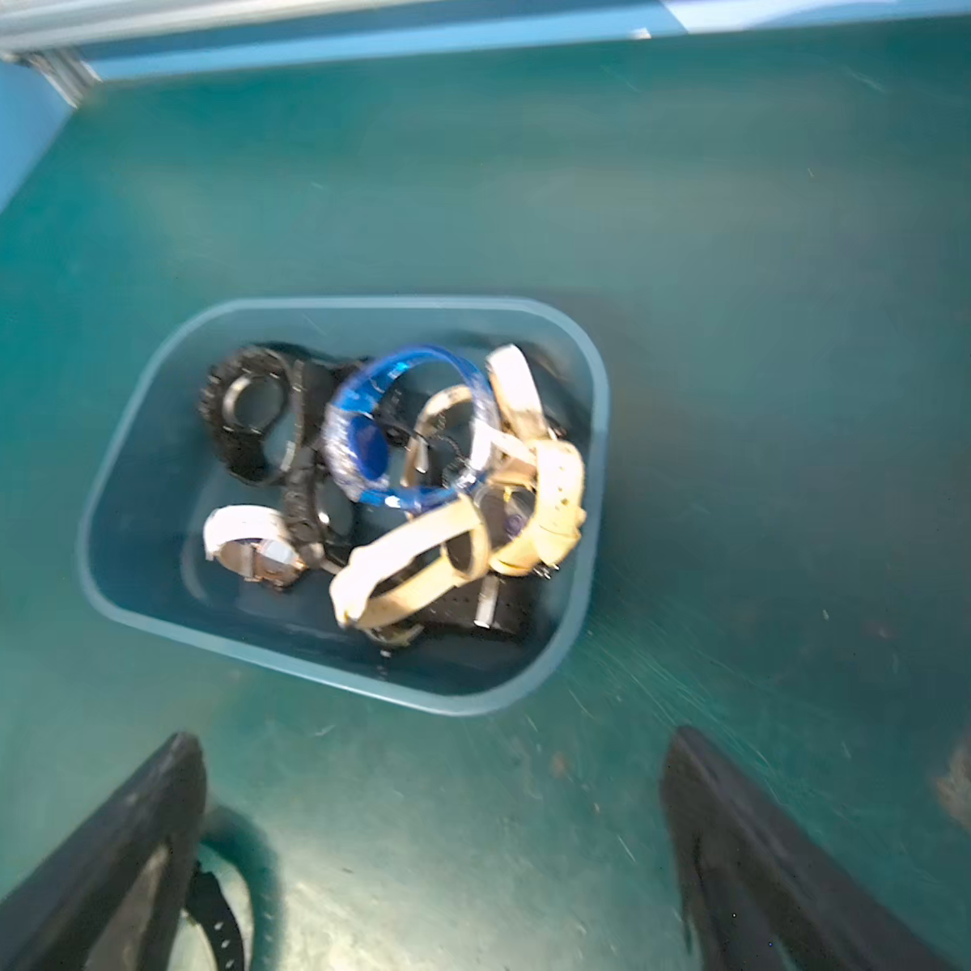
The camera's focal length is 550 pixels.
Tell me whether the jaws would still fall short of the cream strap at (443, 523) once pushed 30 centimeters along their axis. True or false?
False.
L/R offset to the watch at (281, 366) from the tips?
Left 7.4 centimeters.
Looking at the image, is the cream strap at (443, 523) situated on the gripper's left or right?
Right.
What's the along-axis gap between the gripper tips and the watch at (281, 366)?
22.2 centimeters.
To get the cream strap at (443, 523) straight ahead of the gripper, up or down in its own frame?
Down.
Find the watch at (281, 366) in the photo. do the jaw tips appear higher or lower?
Lower.
